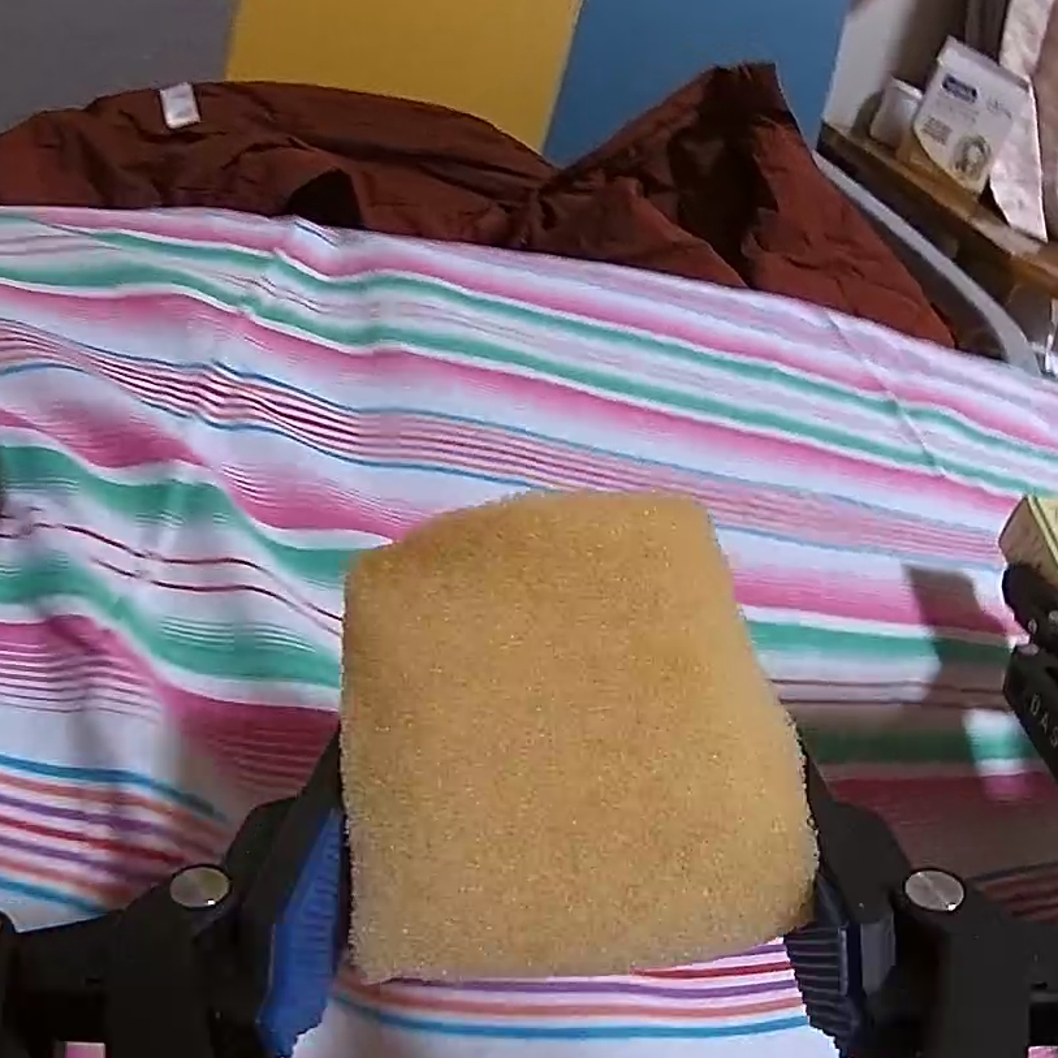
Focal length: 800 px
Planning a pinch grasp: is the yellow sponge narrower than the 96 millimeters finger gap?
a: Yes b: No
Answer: a
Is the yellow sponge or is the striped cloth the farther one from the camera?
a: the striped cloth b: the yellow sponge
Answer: a
